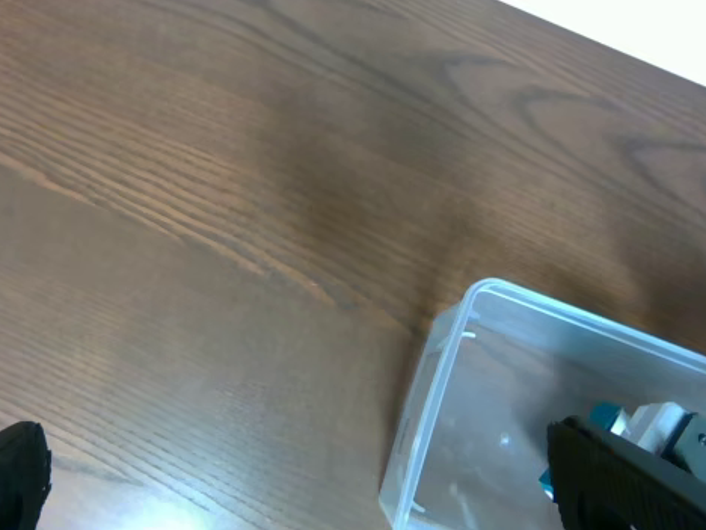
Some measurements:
From where this photo was taken, how far away is the surface at [89, 228] (cm)? A rough figure will do. -> roughly 38 cm
From where this photo was taken, how far away is the surface at [498, 85] (cm)? A rough figure will do. -> roughly 48 cm
From where this photo was taken, how far away is the surface at [26, 257] (cm)? A rough figure will do. -> roughly 37 cm
From where this photo was taken, how far away is the surface at [599, 204] (cm)? A rough figure will do. -> roughly 47 cm
From where this photo was taken, how far away is the surface at [261, 420] (cm)? A rough figure will do. -> roughly 37 cm
